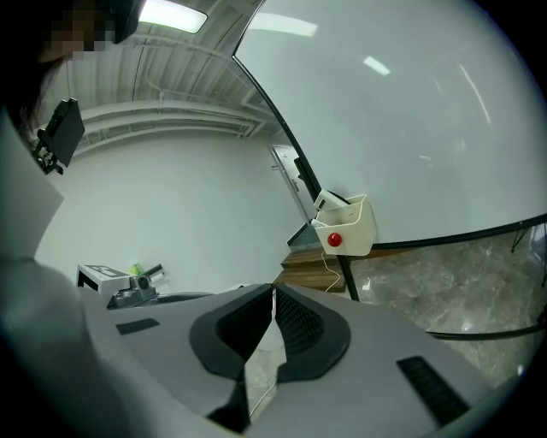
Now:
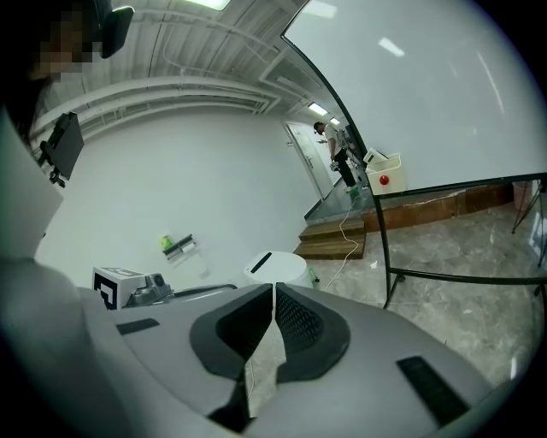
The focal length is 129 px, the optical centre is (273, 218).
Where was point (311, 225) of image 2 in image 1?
[294, 252]
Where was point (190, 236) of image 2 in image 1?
[159, 266]
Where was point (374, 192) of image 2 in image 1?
[326, 250]
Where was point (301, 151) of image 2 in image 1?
[286, 175]
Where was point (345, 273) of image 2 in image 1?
hidden
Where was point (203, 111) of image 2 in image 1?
[186, 135]
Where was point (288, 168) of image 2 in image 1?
[271, 192]
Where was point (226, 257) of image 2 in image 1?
[197, 289]
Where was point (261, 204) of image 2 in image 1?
[238, 231]
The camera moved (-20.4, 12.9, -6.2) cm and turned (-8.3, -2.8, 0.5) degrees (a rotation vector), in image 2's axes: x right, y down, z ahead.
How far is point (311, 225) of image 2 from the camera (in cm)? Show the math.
In image 1: (294, 252)
Lens distortion: small
With the camera's turn undone = (294, 252) rotated by (8.3, 2.8, -0.5) degrees = (300, 233)
Disparity in x = 300 − 311 = -11 px
Pixels from centre = 300 − 273 = 27 px
Depth = (focal length × move right − pixels from centre × move ahead) / disparity = (129 × (-20.4) − 27 × (-6.2)) / (-11) = (-2631.6 − (-167.4)) / (-11) = -2464.2 / (-11) = 224.0 cm
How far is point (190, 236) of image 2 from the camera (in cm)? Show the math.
In image 1: (159, 266)
Lens distortion: too large to triangulate
Depth by eye ≈ 104.9 cm
